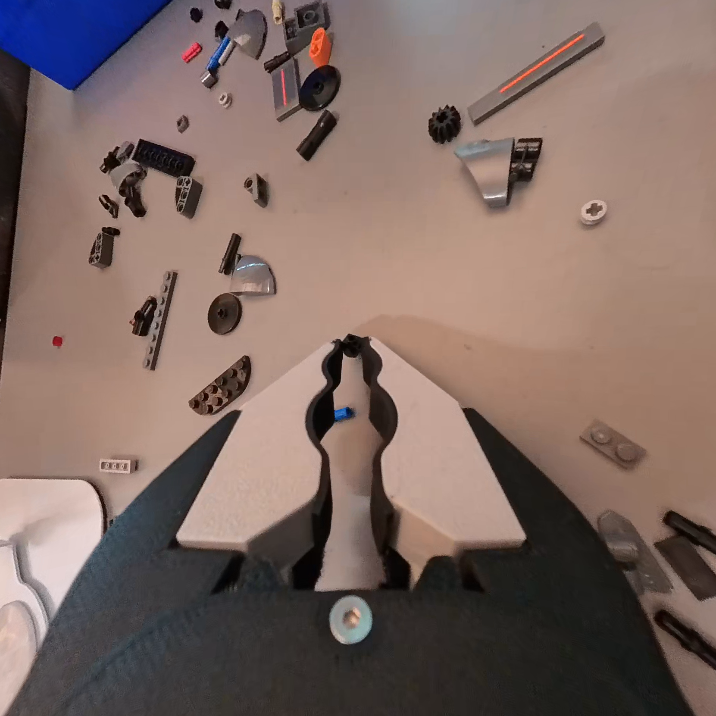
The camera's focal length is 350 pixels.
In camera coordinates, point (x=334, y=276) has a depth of 17.2 cm.
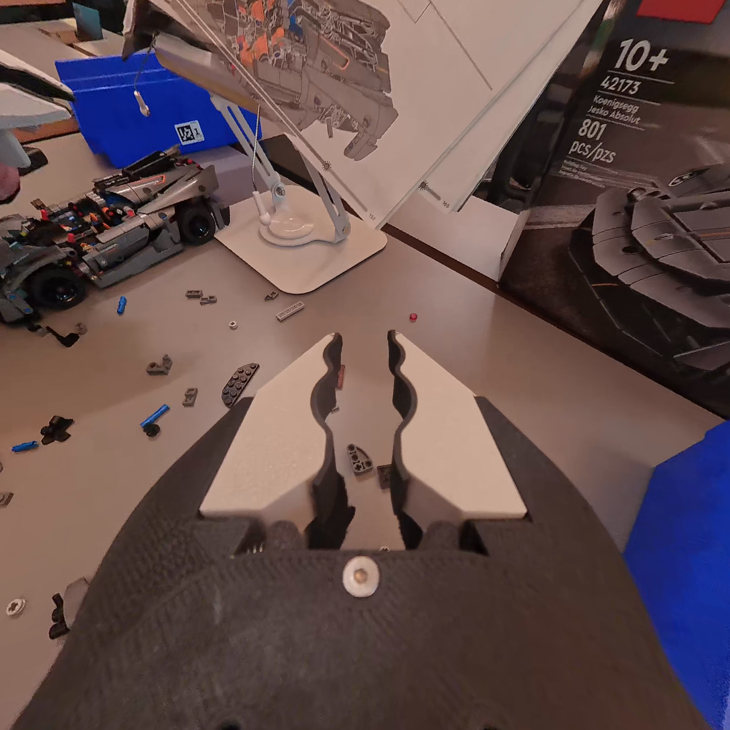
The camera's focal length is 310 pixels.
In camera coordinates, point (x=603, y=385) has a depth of 28.3 cm.
